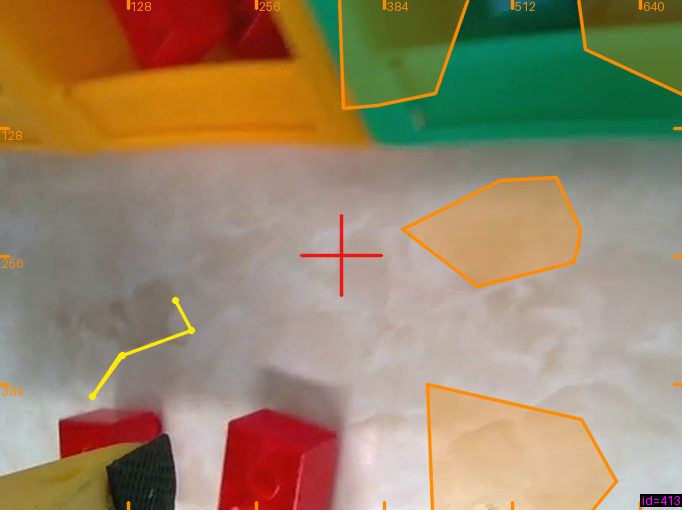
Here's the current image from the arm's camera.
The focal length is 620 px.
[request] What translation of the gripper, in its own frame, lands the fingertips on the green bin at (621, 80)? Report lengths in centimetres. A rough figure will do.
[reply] right 4 / up 5 / forward 7
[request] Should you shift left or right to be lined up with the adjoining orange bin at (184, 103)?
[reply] left
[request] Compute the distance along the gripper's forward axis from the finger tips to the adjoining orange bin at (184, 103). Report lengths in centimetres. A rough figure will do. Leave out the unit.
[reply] 12
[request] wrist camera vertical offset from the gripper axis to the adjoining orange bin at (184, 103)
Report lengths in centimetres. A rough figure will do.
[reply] up 3
